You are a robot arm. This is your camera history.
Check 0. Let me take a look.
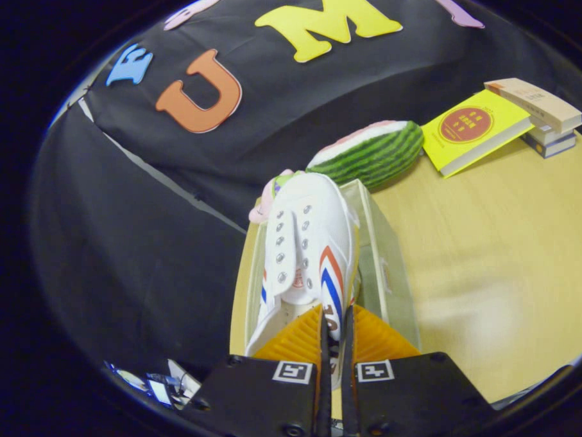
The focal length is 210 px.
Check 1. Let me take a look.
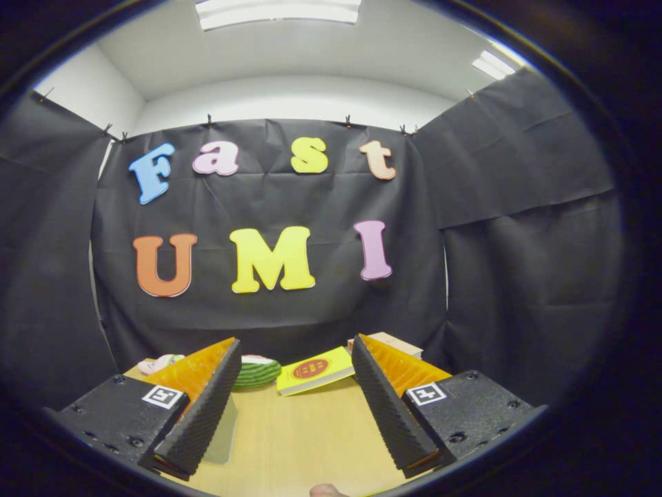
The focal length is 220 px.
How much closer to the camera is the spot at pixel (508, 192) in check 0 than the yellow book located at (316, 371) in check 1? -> 0.392m.
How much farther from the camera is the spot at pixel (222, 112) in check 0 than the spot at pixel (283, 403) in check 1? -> 0.163m.
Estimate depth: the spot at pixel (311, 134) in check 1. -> 1.069m.
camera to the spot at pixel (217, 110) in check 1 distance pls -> 0.989m.
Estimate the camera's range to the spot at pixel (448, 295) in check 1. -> 1.011m.
